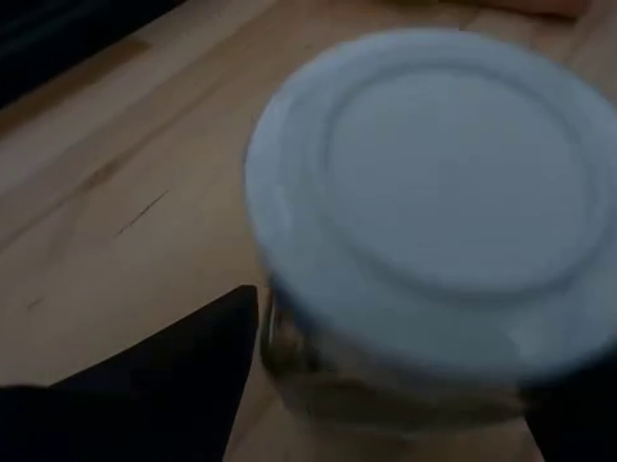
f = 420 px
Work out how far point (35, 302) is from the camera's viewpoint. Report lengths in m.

0.152 m

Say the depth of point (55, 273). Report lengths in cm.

15.7 cm

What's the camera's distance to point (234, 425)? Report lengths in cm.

12.8 cm

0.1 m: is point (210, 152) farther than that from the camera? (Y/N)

Y

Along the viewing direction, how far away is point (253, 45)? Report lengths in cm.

21.8 cm

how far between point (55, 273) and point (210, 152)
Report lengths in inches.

2.9 in

